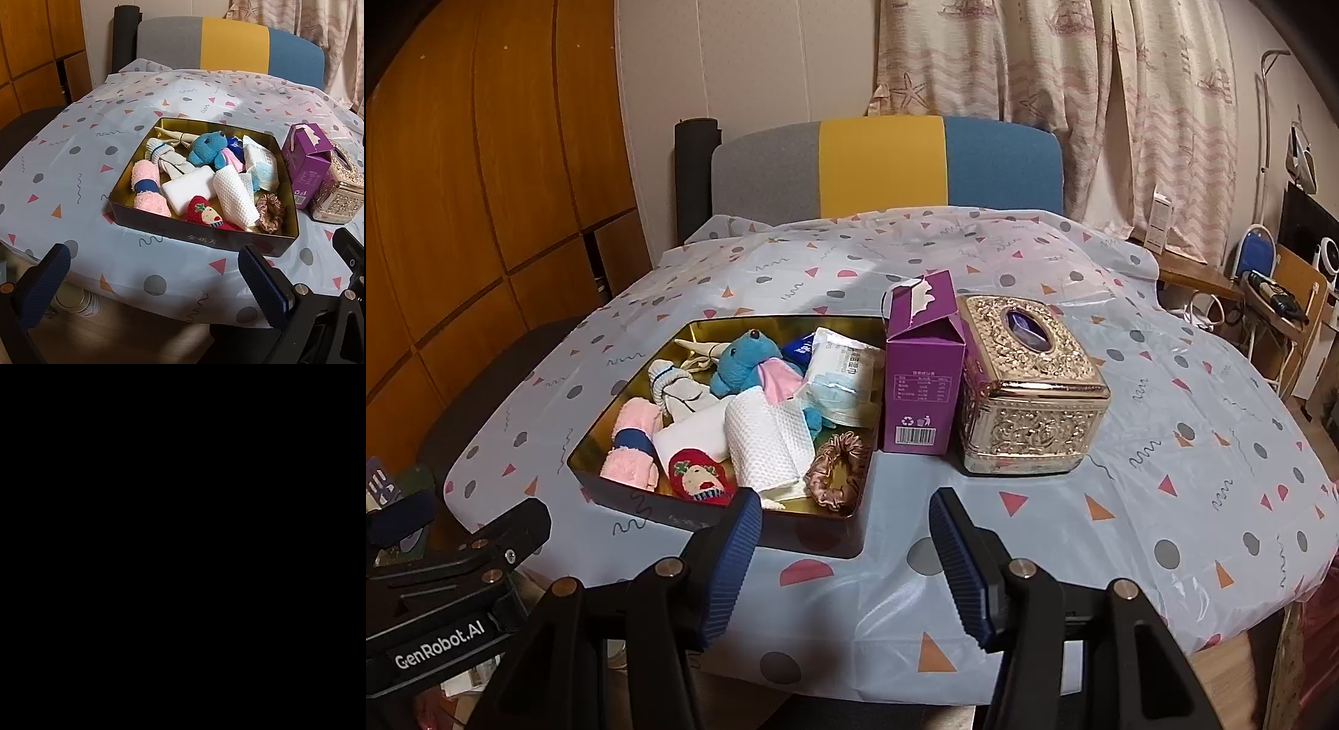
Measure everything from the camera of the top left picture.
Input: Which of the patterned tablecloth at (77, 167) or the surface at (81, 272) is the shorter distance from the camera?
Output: surface at (81, 272)
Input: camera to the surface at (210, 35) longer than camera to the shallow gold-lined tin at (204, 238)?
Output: yes
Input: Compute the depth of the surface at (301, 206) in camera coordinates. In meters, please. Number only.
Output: 0.344
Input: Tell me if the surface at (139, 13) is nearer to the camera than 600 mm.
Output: no
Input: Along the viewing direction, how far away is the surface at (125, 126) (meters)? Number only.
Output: 0.523
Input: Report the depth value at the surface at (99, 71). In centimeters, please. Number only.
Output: 134.0
